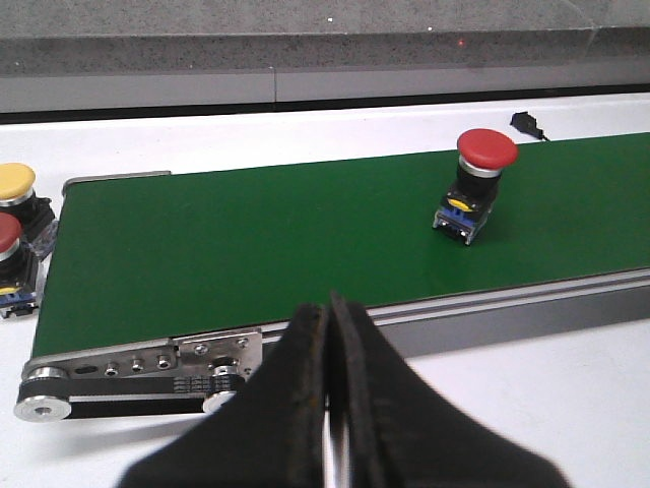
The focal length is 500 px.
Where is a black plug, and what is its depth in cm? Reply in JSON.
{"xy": [522, 121], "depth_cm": 60.2}
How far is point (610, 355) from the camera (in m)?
0.389
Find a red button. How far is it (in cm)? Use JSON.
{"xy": [485, 147], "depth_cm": 32.4}
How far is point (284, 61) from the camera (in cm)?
55.2
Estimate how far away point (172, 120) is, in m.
0.566
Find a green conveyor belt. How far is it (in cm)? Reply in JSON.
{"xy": [160, 256], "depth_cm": 33.8}
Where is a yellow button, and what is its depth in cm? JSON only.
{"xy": [16, 177], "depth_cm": 37.6}
